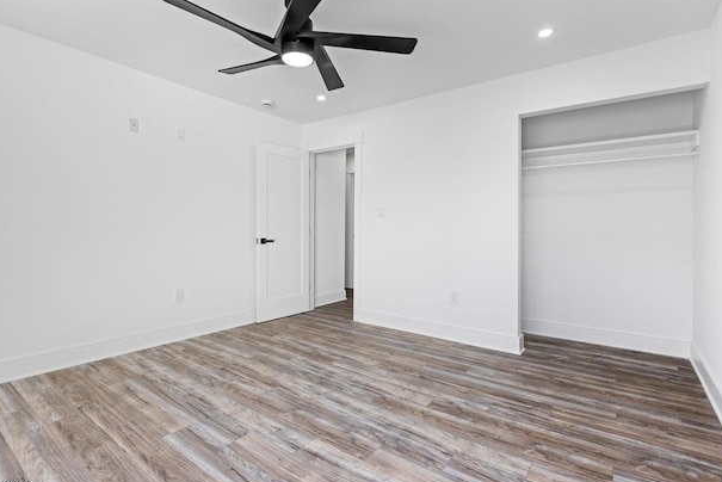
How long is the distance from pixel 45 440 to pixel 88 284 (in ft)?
4.87

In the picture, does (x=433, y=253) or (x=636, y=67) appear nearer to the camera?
(x=636, y=67)

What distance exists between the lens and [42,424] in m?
2.12

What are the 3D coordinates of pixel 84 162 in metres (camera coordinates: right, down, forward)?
(-2.28, -0.65, 3.05)

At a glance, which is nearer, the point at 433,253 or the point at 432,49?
the point at 432,49

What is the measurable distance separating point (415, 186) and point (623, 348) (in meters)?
2.49

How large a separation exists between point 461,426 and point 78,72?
3854mm

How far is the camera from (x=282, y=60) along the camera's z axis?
92.7 inches

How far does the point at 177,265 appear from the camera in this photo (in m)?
3.73

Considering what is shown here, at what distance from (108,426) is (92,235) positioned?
5.61 feet

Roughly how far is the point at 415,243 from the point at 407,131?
4.08ft

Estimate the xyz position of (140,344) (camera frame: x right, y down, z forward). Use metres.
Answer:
(-2.04, 0.95, 3.43)

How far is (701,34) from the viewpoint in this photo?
2.65m

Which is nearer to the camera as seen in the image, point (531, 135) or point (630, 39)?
point (630, 39)

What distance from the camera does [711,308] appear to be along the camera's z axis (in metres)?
2.52

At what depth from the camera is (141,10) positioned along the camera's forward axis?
94.7 inches

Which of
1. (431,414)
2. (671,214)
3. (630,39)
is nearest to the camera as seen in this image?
(431,414)

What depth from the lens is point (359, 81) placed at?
3589mm

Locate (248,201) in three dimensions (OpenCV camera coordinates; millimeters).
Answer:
(-1323, -473, 4380)

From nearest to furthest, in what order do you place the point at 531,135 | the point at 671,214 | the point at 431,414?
the point at 431,414 < the point at 671,214 < the point at 531,135

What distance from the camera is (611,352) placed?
11.1 feet

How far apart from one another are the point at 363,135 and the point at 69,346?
11.5 feet

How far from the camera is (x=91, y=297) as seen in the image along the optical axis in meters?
3.12
